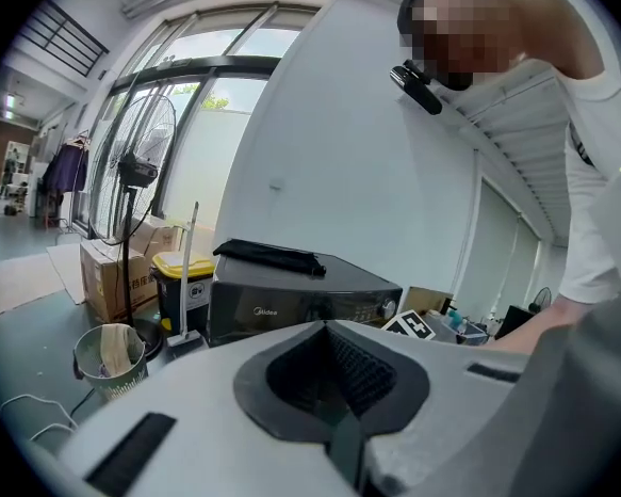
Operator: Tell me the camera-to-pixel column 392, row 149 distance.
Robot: 1130 millimeters.
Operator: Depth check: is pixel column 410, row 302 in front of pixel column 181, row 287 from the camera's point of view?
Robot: No.
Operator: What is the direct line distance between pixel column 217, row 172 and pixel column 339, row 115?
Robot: 1242 millimeters.
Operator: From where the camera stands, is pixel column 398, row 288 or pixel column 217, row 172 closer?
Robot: Pixel column 398, row 288.
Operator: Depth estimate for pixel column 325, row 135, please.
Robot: 1094 millimeters.
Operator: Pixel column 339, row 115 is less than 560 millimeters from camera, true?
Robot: No.
